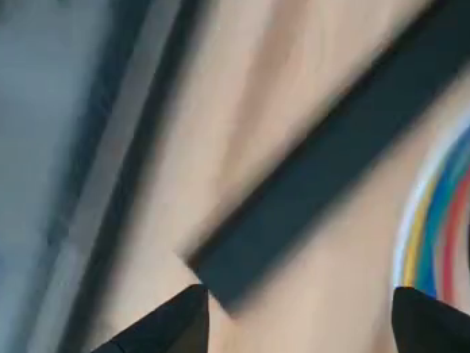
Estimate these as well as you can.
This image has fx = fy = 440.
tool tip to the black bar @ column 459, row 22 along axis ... 19.7 centimetres
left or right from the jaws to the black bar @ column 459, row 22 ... right
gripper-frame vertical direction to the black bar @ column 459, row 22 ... up
